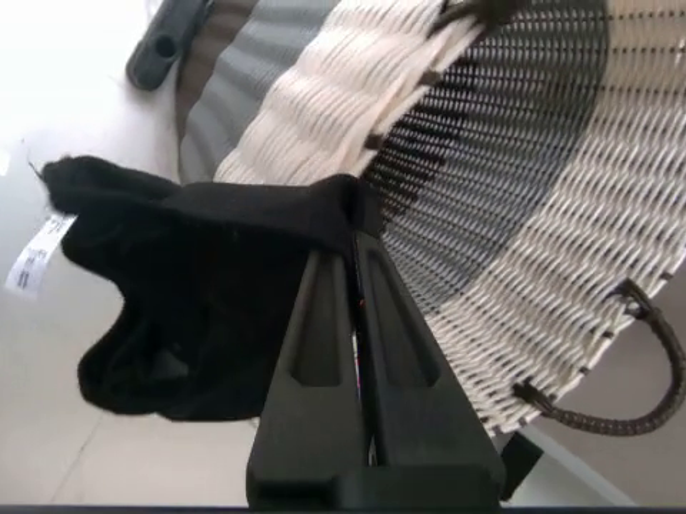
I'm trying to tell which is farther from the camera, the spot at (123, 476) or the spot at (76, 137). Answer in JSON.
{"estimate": "spot at (123, 476)"}
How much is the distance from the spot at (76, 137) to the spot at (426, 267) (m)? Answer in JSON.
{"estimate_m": 0.451}
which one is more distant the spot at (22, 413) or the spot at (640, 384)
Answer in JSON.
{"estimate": "spot at (640, 384)"}
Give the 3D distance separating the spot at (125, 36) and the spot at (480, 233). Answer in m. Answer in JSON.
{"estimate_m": 0.471}
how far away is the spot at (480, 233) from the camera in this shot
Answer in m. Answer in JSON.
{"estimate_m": 0.545}
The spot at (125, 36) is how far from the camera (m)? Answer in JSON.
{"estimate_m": 0.519}
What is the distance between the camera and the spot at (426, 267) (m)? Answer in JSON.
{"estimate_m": 0.555}
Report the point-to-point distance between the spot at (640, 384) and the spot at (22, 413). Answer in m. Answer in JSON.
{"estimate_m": 1.210}
